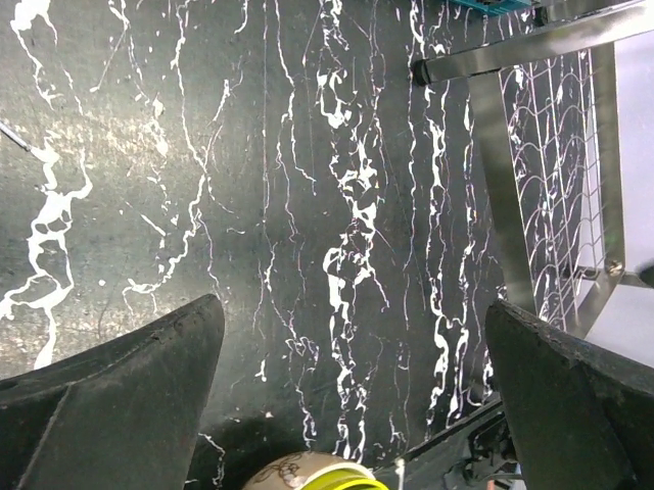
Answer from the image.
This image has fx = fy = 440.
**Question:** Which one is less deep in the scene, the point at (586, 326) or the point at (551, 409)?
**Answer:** point at (551, 409)

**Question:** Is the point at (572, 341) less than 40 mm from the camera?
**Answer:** Nope.

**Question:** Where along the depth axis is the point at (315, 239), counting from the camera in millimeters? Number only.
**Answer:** 338

